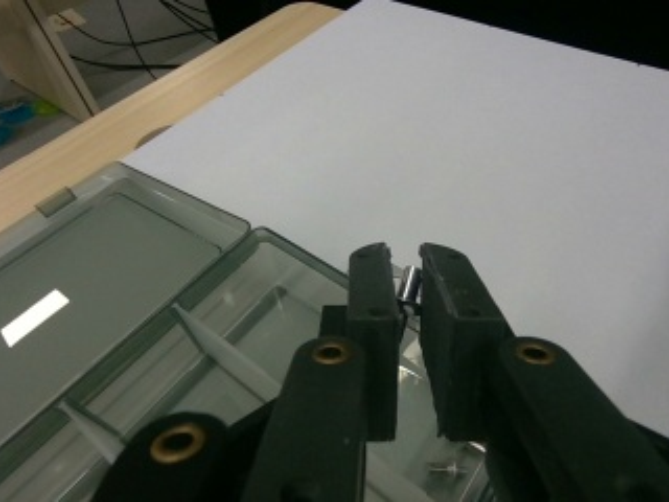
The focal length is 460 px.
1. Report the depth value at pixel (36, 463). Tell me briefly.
Close to 7.3 inches.
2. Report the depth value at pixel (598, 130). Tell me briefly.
Close to 11.1 inches.
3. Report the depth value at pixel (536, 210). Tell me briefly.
Close to 9.6 inches.
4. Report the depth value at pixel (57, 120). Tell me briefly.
Close to 60.9 inches.
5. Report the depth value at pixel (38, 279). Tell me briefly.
Close to 9.5 inches.
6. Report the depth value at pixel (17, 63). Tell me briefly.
Close to 59.5 inches.
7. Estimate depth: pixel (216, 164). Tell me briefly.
Roughly 11.6 inches.
